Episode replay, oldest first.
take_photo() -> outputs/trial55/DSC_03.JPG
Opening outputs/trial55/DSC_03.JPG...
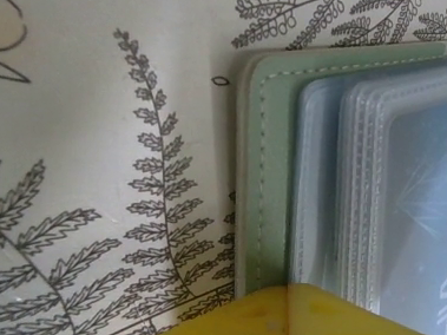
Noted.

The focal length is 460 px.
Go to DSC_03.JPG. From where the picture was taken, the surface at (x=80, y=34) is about 6.4 centimeters away.
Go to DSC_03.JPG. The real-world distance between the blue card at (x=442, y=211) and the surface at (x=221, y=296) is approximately 5.7 centimeters.
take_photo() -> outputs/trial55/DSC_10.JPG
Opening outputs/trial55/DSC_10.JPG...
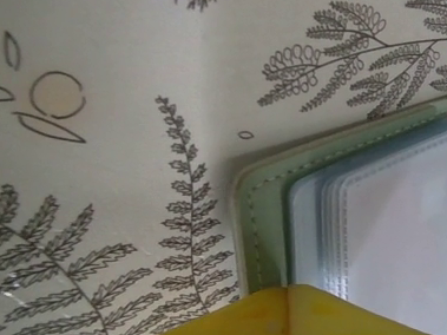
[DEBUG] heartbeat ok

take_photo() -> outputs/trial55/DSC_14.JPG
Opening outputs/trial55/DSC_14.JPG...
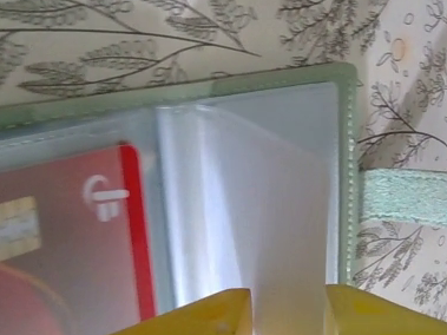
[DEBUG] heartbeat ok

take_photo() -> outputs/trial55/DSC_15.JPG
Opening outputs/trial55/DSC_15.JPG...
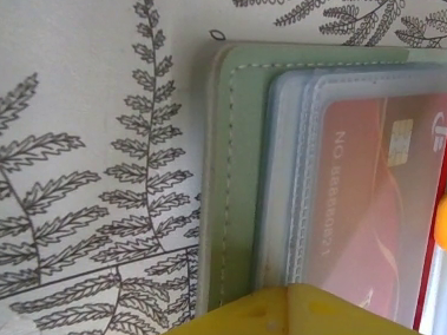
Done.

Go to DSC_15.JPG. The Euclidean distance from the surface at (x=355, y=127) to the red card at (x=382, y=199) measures 2.3 centimeters.
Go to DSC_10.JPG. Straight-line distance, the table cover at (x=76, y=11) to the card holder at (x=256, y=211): 4.6 centimeters.
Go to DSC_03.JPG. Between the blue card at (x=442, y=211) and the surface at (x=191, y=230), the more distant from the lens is the blue card at (x=442, y=211).
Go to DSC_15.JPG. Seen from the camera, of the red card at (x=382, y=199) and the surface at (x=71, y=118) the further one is the red card at (x=382, y=199).
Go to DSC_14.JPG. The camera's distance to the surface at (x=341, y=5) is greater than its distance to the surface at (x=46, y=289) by 5.0 centimeters.
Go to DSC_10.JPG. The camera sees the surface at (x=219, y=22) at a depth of 7.8 centimeters.
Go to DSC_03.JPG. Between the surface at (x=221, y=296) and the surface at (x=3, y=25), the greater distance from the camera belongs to the surface at (x=221, y=296).
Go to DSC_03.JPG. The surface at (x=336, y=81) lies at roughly 8.4 centimeters from the camera.
